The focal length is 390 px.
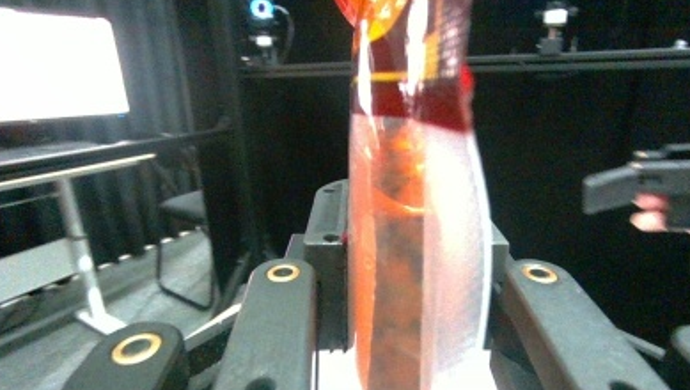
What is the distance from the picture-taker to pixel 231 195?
1481 millimetres

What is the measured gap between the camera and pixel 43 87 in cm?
131.4

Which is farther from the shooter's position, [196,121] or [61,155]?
[196,121]

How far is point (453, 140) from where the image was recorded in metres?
0.065

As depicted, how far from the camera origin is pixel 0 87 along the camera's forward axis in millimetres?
1235

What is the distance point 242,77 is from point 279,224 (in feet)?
1.819

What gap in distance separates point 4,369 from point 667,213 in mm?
1935

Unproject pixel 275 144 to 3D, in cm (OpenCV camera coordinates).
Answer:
(-25.2, -18.4, 141.7)

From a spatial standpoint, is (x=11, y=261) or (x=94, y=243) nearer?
(x=11, y=261)

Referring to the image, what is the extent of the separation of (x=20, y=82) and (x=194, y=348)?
5.343 ft

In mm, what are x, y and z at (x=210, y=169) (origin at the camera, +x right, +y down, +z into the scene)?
(-488, -93, 1407)

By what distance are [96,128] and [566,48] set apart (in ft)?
6.355

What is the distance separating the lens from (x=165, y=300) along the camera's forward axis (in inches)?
70.72

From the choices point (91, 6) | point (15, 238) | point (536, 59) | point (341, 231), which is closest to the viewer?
point (341, 231)

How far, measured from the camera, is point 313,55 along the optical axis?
1310mm

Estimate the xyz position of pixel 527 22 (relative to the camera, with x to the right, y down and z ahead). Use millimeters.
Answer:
(470, -445, 981)

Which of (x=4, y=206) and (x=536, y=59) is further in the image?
(x=4, y=206)

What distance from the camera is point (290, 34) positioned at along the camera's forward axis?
131.4 centimetres

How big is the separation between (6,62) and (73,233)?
0.618 m

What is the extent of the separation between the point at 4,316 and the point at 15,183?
116.9 centimetres

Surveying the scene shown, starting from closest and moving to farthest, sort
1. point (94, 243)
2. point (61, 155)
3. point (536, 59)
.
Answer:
point (536, 59), point (61, 155), point (94, 243)

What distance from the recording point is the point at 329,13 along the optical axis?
1.254 meters

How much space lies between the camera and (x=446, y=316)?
0.069 meters
